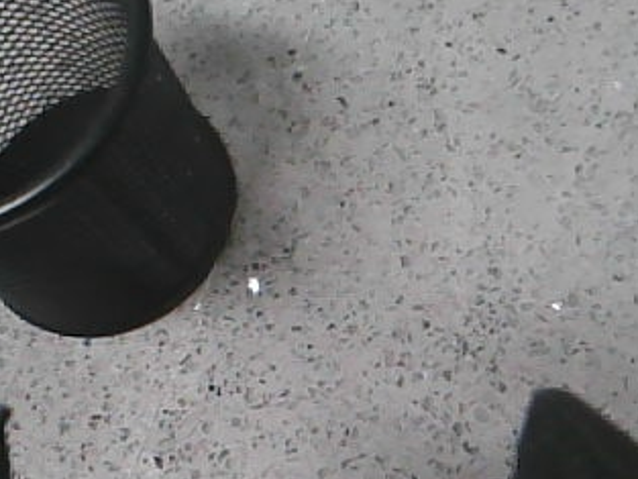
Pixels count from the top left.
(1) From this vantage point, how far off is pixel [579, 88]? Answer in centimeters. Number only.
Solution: 29.6
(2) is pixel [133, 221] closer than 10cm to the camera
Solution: no
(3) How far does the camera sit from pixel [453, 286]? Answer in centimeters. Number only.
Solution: 28.1
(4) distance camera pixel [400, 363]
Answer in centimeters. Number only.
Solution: 27.5
